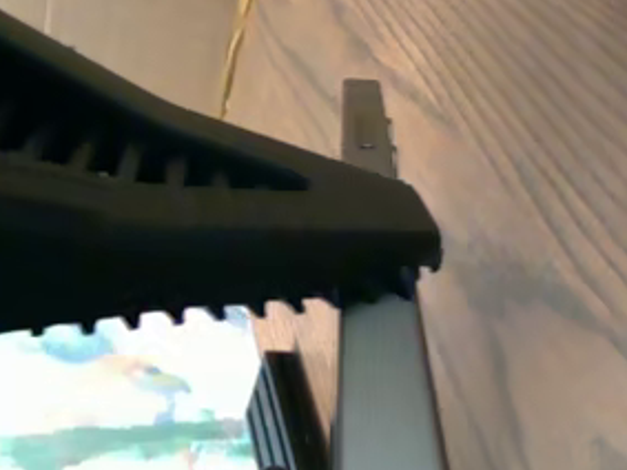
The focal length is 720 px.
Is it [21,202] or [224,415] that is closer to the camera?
[21,202]

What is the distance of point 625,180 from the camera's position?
21.1 centimetres

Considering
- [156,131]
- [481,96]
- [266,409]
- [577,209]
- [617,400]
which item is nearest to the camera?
[156,131]

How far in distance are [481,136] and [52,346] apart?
0.765 m

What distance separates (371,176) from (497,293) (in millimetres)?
199

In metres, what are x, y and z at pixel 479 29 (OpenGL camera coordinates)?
(0.069, 0.085, -0.298)

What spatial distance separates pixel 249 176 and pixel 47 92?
0.025 m

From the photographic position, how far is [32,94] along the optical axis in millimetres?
81

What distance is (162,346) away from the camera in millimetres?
953

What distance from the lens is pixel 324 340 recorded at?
1.399 ft

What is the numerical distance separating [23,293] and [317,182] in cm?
3.1

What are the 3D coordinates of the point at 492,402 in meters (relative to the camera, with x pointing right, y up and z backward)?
(0.066, -0.062, -0.261)

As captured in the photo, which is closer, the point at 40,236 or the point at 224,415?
the point at 40,236

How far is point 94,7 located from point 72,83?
65.9 centimetres

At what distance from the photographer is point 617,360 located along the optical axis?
206 millimetres

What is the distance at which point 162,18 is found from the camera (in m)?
0.701

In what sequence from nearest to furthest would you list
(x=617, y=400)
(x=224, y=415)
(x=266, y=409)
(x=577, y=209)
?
(x=617, y=400) < (x=577, y=209) < (x=266, y=409) < (x=224, y=415)

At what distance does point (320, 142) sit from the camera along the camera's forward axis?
18.46 inches

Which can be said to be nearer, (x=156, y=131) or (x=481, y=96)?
(x=156, y=131)

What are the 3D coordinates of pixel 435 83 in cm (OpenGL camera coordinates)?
(5.6, 6.9, -32.9)

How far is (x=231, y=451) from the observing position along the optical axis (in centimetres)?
110.4

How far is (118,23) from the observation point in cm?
69.6
